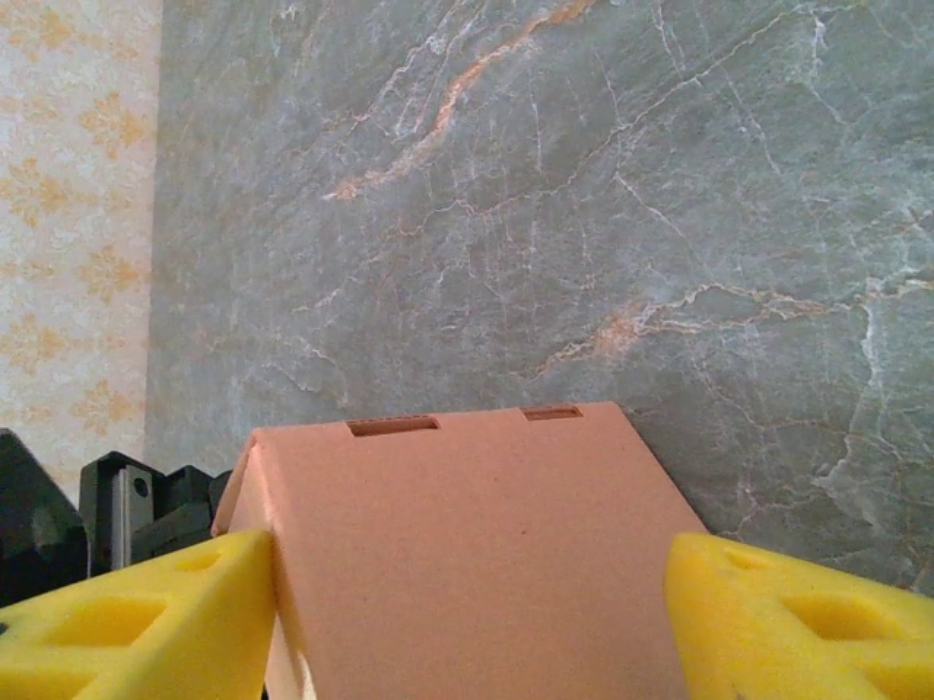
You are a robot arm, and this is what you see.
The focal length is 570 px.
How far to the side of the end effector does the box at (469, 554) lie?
Left: 0.001 meters.
